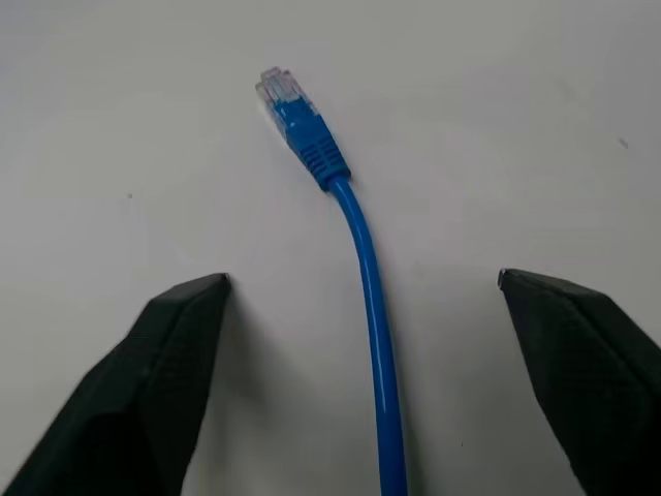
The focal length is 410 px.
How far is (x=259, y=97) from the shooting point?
12.8 centimetres

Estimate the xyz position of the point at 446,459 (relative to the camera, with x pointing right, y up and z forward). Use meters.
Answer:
(0.026, -0.046, 0.088)

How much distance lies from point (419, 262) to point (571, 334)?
0.136 ft

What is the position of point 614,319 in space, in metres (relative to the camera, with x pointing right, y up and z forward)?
(0.048, -0.012, 0.067)

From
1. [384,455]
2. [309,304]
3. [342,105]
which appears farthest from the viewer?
[342,105]

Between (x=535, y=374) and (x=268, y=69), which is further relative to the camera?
(x=268, y=69)

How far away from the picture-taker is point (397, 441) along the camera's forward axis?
82mm

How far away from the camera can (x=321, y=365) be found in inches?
3.79

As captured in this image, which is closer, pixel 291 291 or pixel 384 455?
pixel 384 455

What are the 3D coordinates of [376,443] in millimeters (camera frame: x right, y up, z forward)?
(11, -44, 90)

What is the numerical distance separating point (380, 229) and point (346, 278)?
17mm

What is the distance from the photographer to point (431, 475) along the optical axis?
0.287 feet

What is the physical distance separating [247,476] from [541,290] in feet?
0.239

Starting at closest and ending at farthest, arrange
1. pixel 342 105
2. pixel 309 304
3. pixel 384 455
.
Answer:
pixel 384 455 → pixel 309 304 → pixel 342 105

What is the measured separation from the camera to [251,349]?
98 millimetres

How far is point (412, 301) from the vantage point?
10.2 centimetres

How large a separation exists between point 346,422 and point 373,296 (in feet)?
0.096

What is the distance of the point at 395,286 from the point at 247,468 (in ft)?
0.177

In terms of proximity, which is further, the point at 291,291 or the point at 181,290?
the point at 291,291

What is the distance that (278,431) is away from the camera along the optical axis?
0.091 meters

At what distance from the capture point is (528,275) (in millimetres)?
89

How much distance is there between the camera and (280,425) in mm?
92

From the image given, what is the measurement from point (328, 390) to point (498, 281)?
49mm
